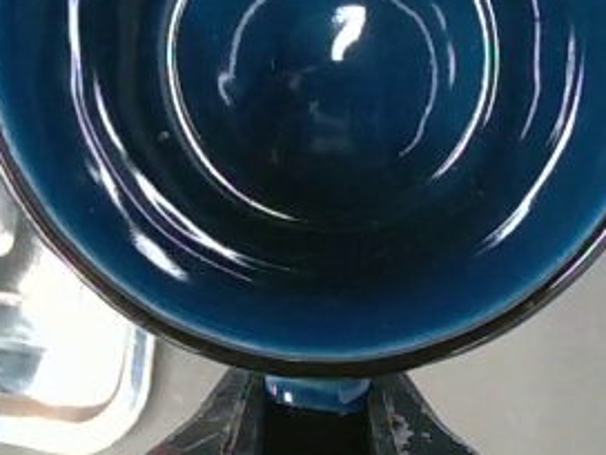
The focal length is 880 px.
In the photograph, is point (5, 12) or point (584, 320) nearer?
point (5, 12)

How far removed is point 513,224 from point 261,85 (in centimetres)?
4.9

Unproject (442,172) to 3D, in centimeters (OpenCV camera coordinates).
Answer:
(2.3, -0.9, 14.4)

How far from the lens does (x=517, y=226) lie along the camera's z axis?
0.410ft

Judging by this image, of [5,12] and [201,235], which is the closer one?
[5,12]

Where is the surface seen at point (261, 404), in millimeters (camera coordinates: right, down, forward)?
(-5, 24, 117)

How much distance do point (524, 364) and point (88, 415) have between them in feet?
0.656

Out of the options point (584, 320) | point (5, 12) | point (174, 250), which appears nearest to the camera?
point (5, 12)

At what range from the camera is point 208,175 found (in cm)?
14.6

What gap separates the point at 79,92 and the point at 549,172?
0.069 meters

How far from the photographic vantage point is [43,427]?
407 mm

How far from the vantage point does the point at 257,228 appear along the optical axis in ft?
0.478

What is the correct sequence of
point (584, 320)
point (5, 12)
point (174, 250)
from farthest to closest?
point (584, 320) → point (174, 250) → point (5, 12)

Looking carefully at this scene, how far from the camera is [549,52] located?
0.131 metres

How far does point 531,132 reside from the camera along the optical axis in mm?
133

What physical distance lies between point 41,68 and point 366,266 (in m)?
0.056

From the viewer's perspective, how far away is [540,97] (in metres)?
0.132

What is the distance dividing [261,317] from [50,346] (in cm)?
32.0

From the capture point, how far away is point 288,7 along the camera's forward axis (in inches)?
5.70

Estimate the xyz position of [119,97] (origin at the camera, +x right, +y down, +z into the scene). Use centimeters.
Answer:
(-2.8, -2.0, 13.6)

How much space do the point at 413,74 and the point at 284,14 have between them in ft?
0.077

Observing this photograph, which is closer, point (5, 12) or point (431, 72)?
point (5, 12)

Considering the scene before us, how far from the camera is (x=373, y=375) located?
0.112m
